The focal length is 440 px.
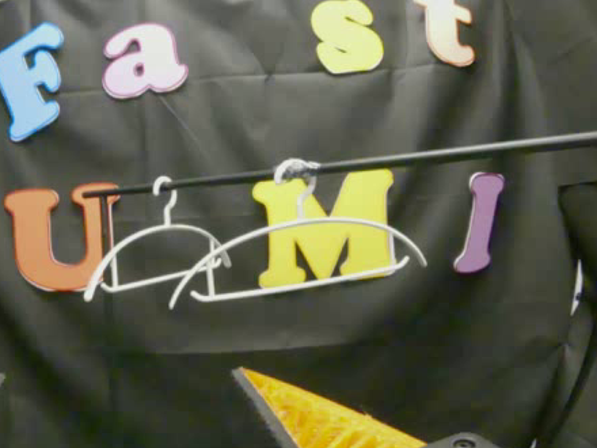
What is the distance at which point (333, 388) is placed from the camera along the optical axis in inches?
39.55

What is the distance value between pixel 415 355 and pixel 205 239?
2.070 ft

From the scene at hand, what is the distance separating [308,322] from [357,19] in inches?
33.37

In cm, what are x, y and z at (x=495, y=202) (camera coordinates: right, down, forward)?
(52.7, -4.7, 105.0)

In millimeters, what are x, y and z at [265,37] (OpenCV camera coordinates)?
(-52, -525, 1007)

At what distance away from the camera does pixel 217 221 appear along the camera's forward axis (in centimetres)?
97.2

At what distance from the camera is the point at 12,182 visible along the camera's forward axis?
2.993 feet

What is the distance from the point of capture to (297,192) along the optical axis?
987 mm

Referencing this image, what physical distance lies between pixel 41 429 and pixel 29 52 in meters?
1.194

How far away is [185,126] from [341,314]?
0.619 meters

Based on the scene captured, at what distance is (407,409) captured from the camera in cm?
105.2

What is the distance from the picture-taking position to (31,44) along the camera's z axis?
889 mm

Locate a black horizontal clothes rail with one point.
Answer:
[381, 162]

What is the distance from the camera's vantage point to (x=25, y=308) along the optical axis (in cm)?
90.6

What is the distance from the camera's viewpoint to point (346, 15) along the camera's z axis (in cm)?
101.9
